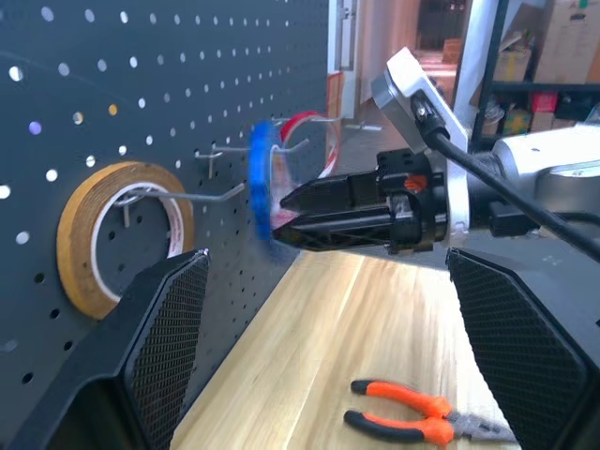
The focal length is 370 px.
Operator: Tell me the distance between the camera and the spot at pixel (454, 332).
[A] 81.6 centimetres
[B] 42.8 centimetres
Robot: B
Operator: Please give distance of the spot at pixel (439, 204) from the spot at pixel (454, 332).
[A] 27.7 centimetres
[B] 12.9 centimetres
Robot: A
Operator: Which of the spot at pixel (548, 423) and the spot at pixel (439, 204) is the camera farther from?
[A] the spot at pixel (439, 204)
[B] the spot at pixel (548, 423)
Robot: A
Operator: Estimate the camera's range to the spot at pixel (79, 267).
[A] 7.4 centimetres
[B] 29.4 centimetres
[C] 18.6 centimetres
[D] 11.8 centimetres
Robot: C
Operator: Find the distance between the spot at pixel (228, 70) and the camera.
[A] 30.2 centimetres
[B] 83.2 centimetres
[C] 50.2 centimetres
Robot: A
Operator: Can you tell how far the spot at pixel (279, 192) is from the camera?
[A] 26.0 centimetres
[B] 75.6 centimetres
[C] 44.4 centimetres
[D] 128.9 centimetres
Robot: A
Operator: What's the depth to the spot at pixel (267, 275)?
[A] 22.8 centimetres
[B] 94.3 centimetres
[C] 11.2 centimetres
[D] 46.4 centimetres
Robot: D
